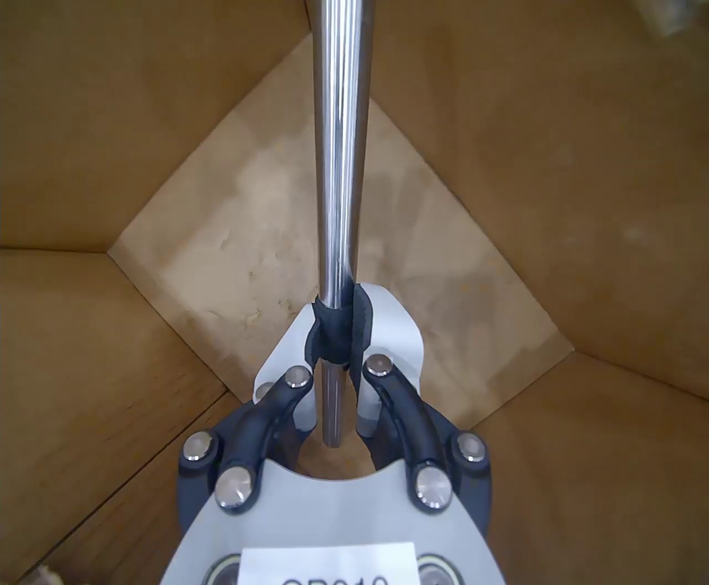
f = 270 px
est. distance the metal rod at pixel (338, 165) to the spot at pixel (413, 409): 0.071 m
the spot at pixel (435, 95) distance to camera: 0.124 m
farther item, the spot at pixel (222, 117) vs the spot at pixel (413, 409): the spot at pixel (222, 117)
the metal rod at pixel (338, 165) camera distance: 0.077 m
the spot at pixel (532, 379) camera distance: 0.192 m
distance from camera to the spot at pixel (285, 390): 0.081 m
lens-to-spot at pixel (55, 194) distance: 0.131 m
